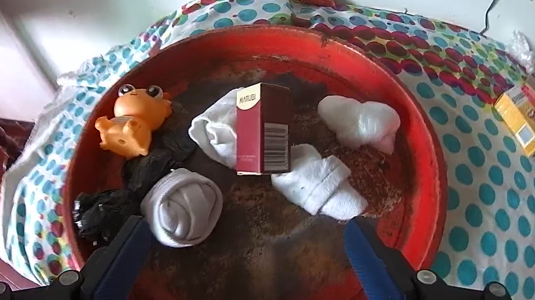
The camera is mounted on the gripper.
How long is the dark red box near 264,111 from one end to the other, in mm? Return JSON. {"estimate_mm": 61}
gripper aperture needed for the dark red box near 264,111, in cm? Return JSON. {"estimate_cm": 3.7}
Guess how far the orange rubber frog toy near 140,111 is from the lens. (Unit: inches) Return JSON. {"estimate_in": 9.4}
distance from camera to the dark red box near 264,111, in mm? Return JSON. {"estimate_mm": 186}
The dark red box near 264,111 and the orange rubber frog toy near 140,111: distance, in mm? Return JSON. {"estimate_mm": 120}
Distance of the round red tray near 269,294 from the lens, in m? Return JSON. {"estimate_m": 0.184}
